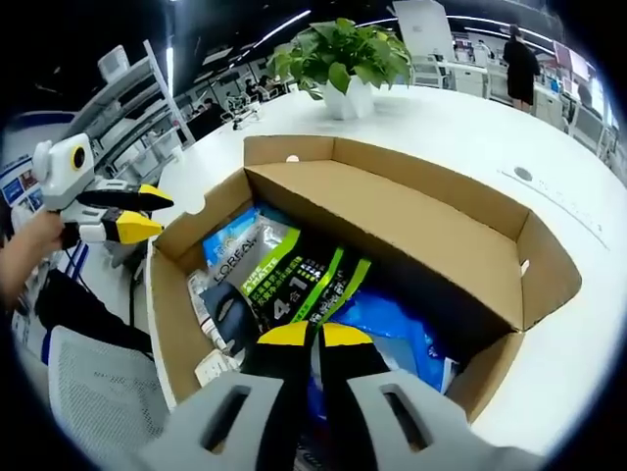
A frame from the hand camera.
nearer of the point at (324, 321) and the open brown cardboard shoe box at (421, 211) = the point at (324, 321)
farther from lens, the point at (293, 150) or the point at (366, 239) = the point at (293, 150)
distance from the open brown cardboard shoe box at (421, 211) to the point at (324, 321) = 123 mm
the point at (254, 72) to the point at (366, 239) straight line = 7000 mm
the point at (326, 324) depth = 108 mm
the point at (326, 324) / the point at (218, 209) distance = 195 mm
